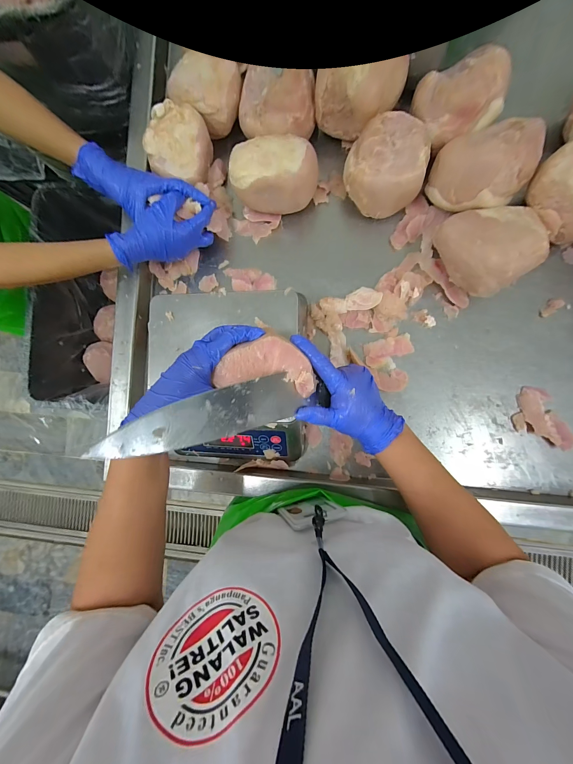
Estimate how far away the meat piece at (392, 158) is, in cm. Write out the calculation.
Endpoints: (386, 111), (386, 218)
Actual size ≈ 17.5 cm
Apparent size = 218 − 111 = 107 px
Focal length ≈ 290 px
Distance from the camera = focal length × actual size ÷ apparent size = 290 × 17.5 ÷ 107 = 47.4 cm
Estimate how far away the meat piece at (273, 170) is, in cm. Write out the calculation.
Endpoints: (227, 175), (318, 175)
Actual size ≈ 15.2 cm
Apparent size = 318 − 227 = 91 px
Distance from the camera = focal length × actual size ÷ apparent size = 290 × 15.2 ÷ 91 = 48.4 cm
